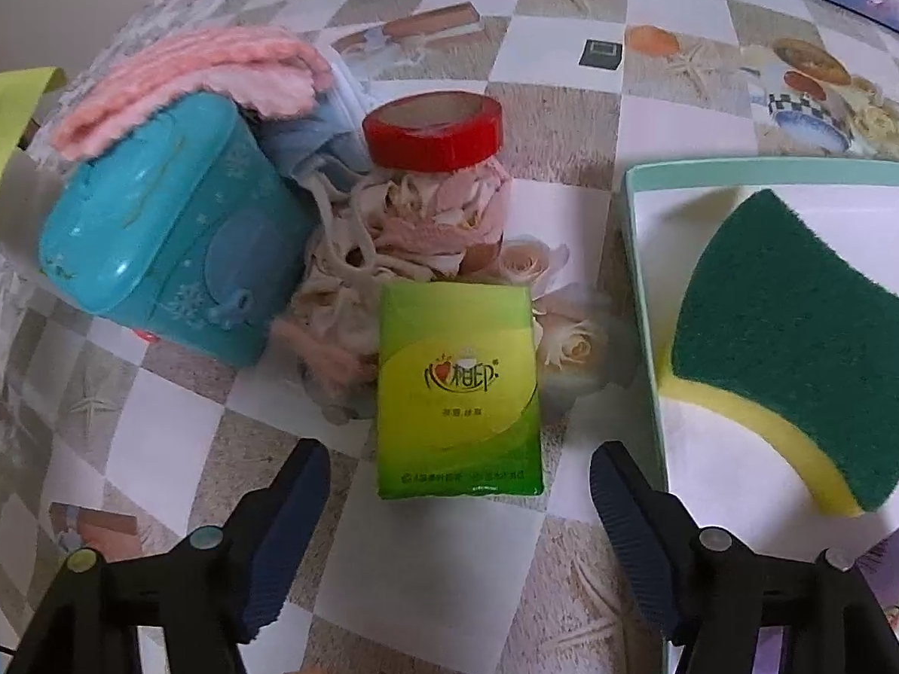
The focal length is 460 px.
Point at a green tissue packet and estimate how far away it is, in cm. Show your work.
Position in the image: (457, 391)
Edges: (456, 281), (460, 496)
Size in pixels = √((460 − 456)² + (496 − 281)²) = 215 px
Real size ≈ 6.1 cm
Distance from the camera = focal length × real size / size in pixels = 460 × 6.1 / 215 = 13.1 cm
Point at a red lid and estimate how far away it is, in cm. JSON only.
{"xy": [434, 148], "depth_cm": 16.3}
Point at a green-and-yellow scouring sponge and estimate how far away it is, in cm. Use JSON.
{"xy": [802, 338], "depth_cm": 10.6}
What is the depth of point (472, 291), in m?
0.136
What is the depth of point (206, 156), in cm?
11.5
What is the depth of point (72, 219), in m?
0.112
